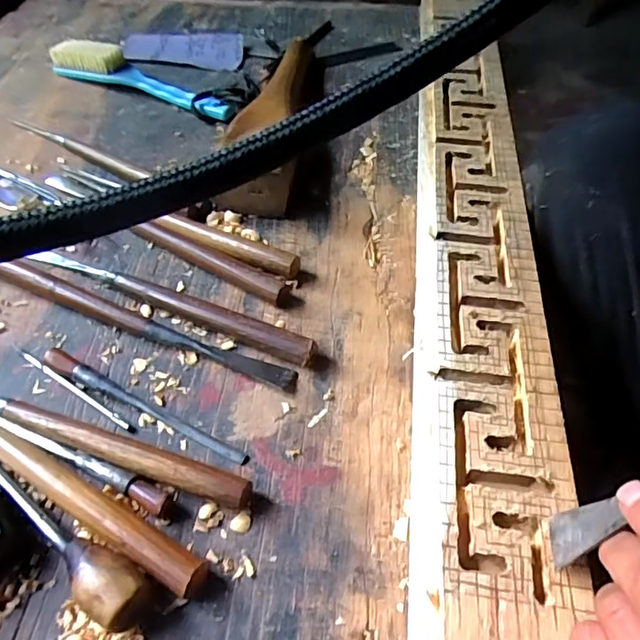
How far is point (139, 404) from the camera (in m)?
0.320
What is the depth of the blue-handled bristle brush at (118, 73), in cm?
54.6
